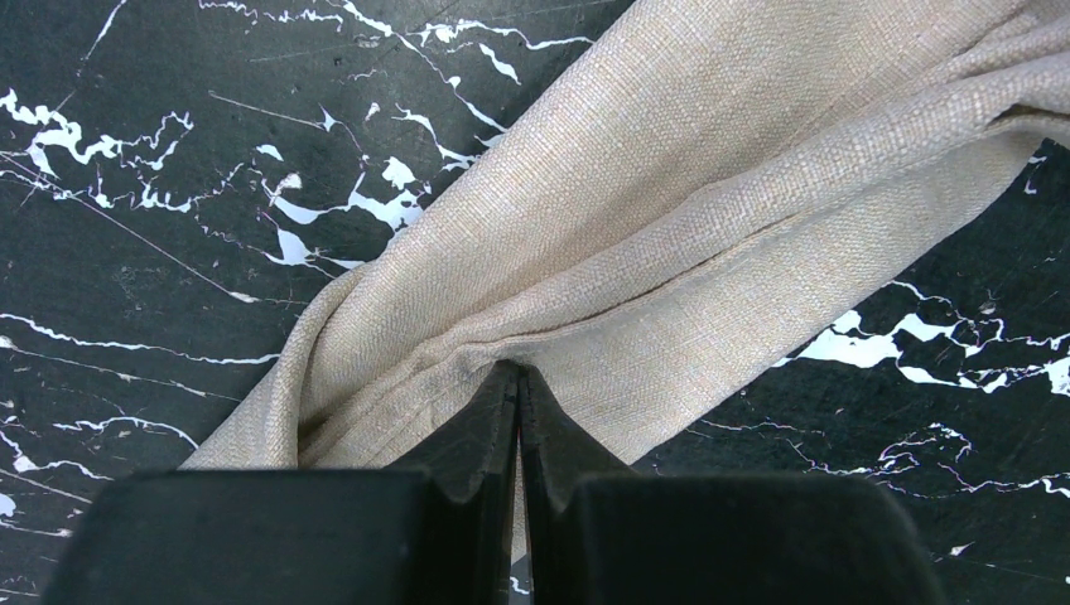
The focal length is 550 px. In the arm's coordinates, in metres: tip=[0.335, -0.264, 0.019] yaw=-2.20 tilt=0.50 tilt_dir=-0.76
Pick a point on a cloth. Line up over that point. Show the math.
Cloth: at (767, 141)
Where the gripper would land: (515, 360)
Offset right in the picture ~ 0.060 m
Offset up in the picture ~ 0.061 m
Picture right, in the arm's axes = (cos(yaw), sin(yaw)) = (cos(-2.20), sin(-2.20)) = (-0.589, -0.808)
Picture up, in the arm's axes = (-sin(yaw), cos(yaw)) = (0.808, -0.589)
Move = offset right * picture right + offset up * picture up = 0.060 * (-0.589, -0.808) + 0.061 * (0.808, -0.589) = (0.014, -0.084) m
New position = tip + move = (0.335, -0.264) + (0.014, -0.084) = (0.349, -0.348) m
Distance to move = sqrt(0.014**2 + (-0.084)**2) = 0.085 m
Already lined up (within 0.02 m)? 0.085 >= 0.02, so no
